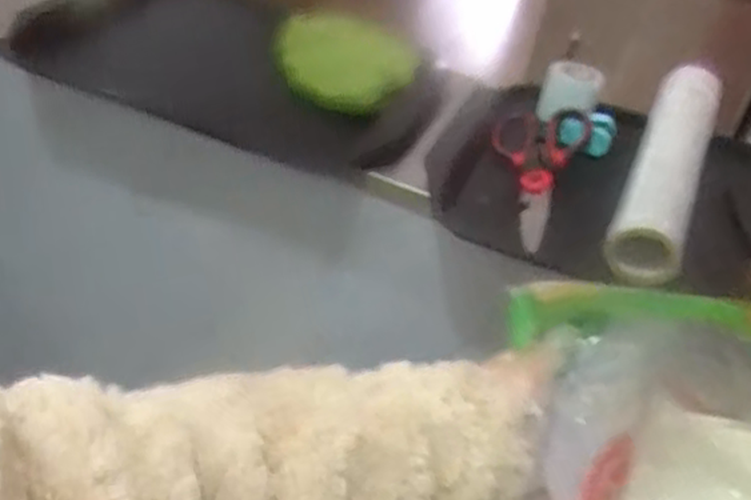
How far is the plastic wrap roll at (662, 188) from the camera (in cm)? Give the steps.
Edge pixels: (688, 64), (635, 285)
Physical size: about 19.4 cm
Size in pixels = sqrt((688 - 635)^2 + (285 - 64)^2) = 227 px
Focal length: about 770 px
Depth = focal length * physical size / size in pixels = 770 * 19.4 / 227 = 65.8 cm
